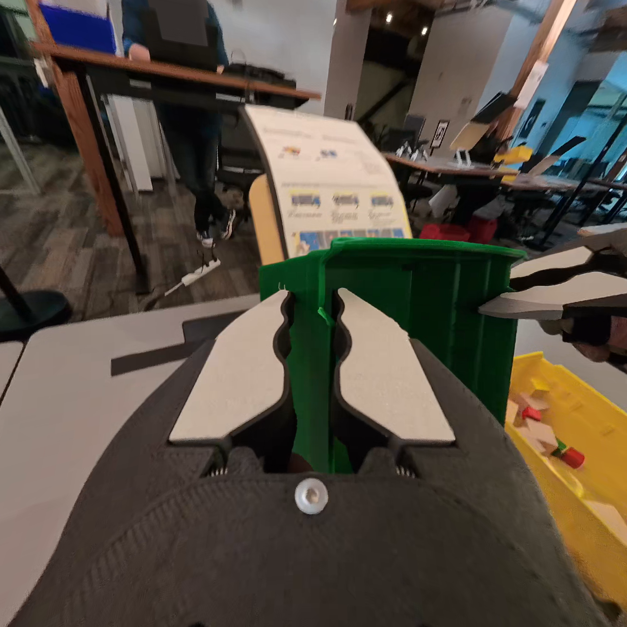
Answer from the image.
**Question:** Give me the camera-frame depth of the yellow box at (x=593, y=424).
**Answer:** It's 43.7 centimetres away.

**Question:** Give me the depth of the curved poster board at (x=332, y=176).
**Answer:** It's 52.5 centimetres away.

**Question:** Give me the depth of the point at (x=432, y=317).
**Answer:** It's 28.1 centimetres away.

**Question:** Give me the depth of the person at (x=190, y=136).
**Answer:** It's 189.3 centimetres away.

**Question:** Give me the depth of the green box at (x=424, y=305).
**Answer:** It's 28.4 centimetres away.

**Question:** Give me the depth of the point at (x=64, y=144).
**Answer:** It's 464.6 centimetres away.

